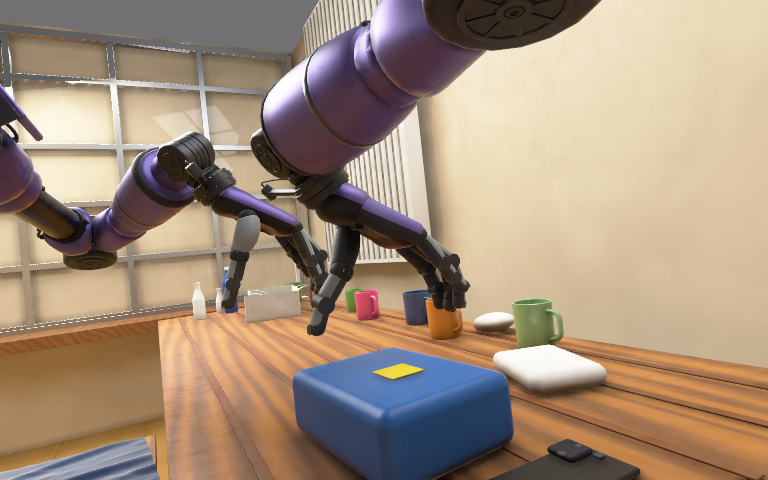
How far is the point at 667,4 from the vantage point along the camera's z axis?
1.05 meters

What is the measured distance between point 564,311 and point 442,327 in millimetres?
480

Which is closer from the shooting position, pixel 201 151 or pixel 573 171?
pixel 201 151

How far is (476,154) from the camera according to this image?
1.69 m

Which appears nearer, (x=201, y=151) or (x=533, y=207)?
(x=201, y=151)

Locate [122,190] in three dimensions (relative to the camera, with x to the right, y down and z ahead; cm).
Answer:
(-55.9, -10.6, 95.4)

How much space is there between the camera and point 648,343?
1.16m

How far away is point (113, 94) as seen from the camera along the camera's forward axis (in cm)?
294.6

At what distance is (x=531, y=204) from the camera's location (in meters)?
1.47

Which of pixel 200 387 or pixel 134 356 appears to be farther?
pixel 134 356

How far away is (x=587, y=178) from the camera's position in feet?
4.19

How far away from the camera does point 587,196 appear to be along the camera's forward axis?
50.48 inches

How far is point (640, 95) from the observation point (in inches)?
44.17

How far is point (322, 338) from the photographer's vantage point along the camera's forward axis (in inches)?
53.09

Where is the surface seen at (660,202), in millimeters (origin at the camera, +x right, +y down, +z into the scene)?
(683, -93, 1101)

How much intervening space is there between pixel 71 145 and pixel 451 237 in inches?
99.20

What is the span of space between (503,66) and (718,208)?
2.699 ft

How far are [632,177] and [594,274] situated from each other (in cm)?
29.3

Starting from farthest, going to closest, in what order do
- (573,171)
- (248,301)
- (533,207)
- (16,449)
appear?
(16,449), (248,301), (533,207), (573,171)

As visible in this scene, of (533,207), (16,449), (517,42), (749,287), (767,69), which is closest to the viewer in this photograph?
(517,42)

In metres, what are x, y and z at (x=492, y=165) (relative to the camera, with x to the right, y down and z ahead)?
(0.394, -0.271, 1.620)

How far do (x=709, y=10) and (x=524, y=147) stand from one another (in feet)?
1.95

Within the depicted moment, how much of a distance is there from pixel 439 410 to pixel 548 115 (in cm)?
115.8
